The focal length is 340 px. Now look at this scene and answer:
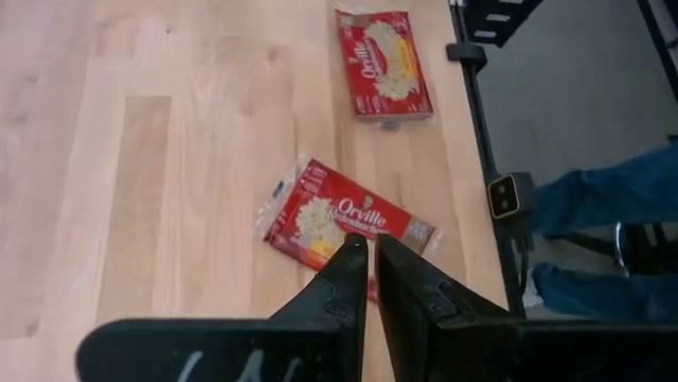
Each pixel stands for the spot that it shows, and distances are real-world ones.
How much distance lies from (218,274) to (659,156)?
870 millimetres

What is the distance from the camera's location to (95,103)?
374 mm

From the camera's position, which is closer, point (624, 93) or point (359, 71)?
point (359, 71)

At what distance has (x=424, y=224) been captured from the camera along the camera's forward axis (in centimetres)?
38.2

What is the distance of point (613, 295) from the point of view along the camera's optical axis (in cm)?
85.5

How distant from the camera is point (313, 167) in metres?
0.383

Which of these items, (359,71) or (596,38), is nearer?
(359,71)

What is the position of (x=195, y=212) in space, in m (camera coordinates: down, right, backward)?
(0.019, -0.152, -0.356)

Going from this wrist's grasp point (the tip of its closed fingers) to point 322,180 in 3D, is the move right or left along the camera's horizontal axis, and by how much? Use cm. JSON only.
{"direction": "left", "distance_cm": 3.1}

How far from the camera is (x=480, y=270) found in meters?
0.386

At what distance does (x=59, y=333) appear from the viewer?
304mm

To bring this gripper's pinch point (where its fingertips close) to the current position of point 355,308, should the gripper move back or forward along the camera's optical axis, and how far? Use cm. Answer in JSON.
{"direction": "back", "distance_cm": 4.7}

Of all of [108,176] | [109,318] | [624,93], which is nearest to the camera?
[109,318]

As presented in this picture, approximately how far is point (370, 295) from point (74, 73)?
40.7cm

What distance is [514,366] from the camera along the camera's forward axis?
0.119 ft

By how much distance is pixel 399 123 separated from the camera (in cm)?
42.9

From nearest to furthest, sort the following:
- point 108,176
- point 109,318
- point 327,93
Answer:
point 109,318, point 108,176, point 327,93

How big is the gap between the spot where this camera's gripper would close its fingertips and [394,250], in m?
0.019

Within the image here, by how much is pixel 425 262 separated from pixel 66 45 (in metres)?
0.493

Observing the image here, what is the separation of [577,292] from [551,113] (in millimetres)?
904

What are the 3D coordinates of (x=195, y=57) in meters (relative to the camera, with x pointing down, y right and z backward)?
(-0.165, -0.177, -0.412)

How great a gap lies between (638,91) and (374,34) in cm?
188.5

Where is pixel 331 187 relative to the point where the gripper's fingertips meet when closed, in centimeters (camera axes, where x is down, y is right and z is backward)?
(-2.7, -2.2, -26.8)

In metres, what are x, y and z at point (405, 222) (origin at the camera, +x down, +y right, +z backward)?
(0.030, 0.069, -0.376)

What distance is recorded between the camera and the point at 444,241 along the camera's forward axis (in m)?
0.390

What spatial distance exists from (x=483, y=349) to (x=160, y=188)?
37.9 centimetres
